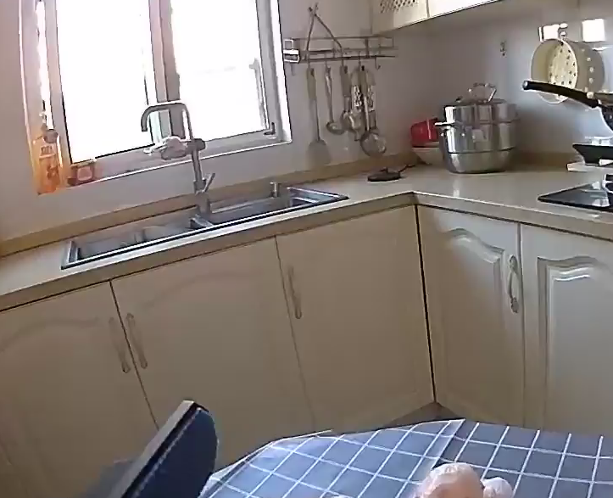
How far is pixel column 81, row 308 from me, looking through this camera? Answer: 116 cm from the camera.
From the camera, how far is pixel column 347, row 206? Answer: Estimated at 140 cm.
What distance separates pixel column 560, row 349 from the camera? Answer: Depth: 109 cm.
